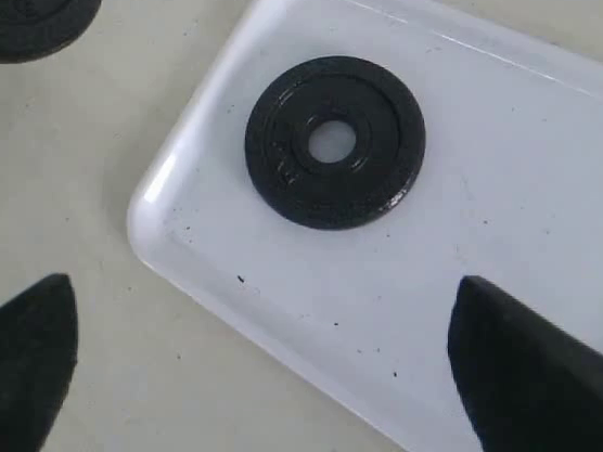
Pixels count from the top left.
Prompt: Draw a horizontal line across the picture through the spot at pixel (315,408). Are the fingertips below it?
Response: no

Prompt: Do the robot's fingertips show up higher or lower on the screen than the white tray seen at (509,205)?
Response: lower

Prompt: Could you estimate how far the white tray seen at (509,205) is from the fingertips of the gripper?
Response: around 17.9 cm

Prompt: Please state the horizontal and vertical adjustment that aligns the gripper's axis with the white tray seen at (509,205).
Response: 11.7 cm to the right, then 3.3 cm down

